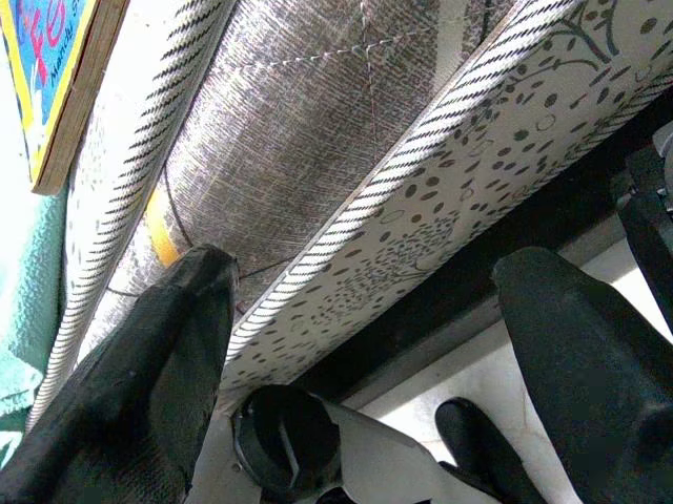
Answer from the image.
Which is nearer to us in this shot, the spot at 76,17 or the spot at 76,188?
the spot at 76,17
Is the separation between the spot at 337,422 and the camera under 12 cm? Write 1 for yes and 0 for no.
0
Is the spot at 75,334 or the spot at 474,362 the nearer one?
the spot at 75,334
Can you estimate how far the spot at 474,362 is from the spot at 550,32?
52.6 cm
i need the depth for the spot at 326,85
11.0 cm
